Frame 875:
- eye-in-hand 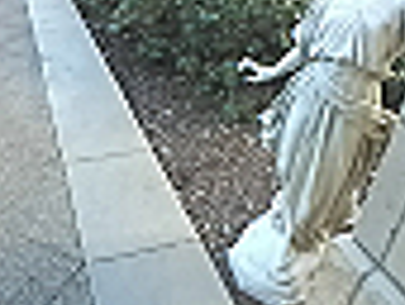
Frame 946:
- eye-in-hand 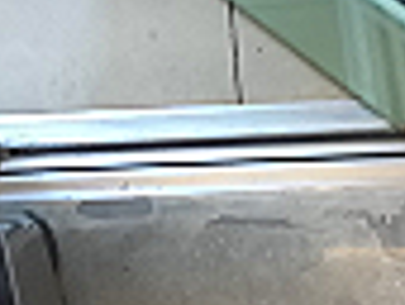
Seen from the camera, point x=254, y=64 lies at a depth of 1.03 metres.
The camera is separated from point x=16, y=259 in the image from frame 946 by 0.66 metres.
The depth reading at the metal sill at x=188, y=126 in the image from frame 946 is 0.97 metres.
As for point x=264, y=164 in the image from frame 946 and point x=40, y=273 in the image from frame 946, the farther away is point x=264, y=164 in the image from frame 946.
